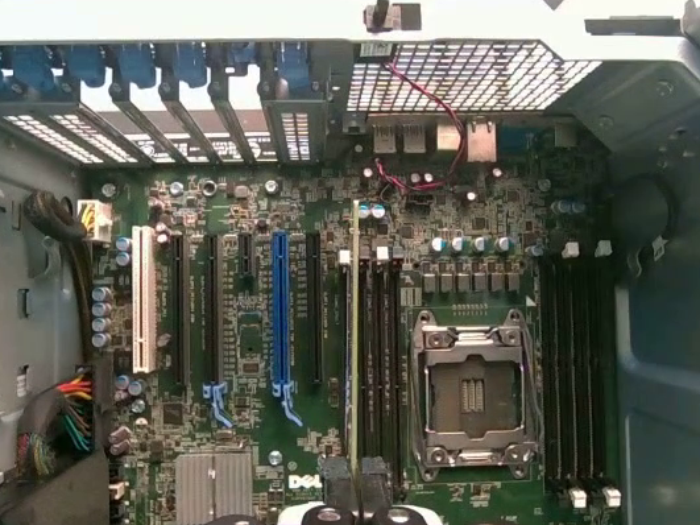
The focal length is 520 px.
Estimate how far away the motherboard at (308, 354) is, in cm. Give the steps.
Real span ≈ 30.9 cm
Opposite edges: (112, 362), (612, 343)
Span in pixels = sqrt((612 - 112)^2 + (362 - 343)^2) = 500 px
Distance = focal length * real span / span in pixels = 520 * 30.9 / 500 = 32.1 cm
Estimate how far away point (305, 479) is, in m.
0.31
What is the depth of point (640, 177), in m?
0.29
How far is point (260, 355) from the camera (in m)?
0.32
